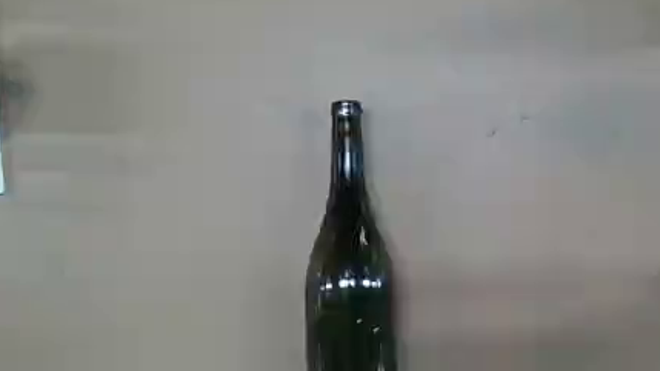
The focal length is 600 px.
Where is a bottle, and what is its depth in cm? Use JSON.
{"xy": [351, 296], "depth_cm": 53.9}
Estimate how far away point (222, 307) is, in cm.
61.3
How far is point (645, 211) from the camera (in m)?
0.600
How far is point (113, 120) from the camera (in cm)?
59.4
